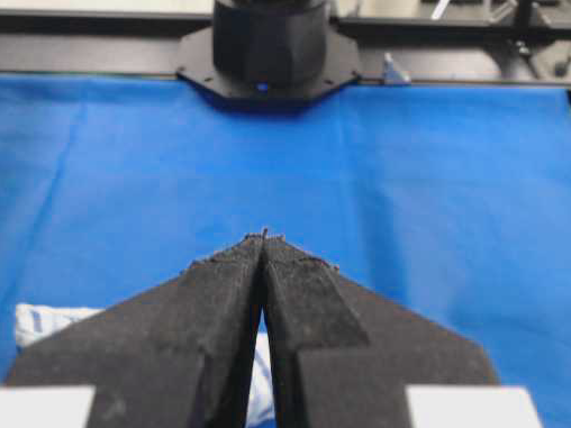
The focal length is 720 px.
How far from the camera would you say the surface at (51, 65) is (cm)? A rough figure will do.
It's roughly 81 cm from the lens.
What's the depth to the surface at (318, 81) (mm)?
It's roughly 773 mm from the lens.
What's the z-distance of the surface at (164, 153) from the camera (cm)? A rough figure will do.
Looks like 68 cm.
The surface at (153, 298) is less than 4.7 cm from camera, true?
no
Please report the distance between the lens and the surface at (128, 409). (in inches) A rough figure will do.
Estimated at 3 in.
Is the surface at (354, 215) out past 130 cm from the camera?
no
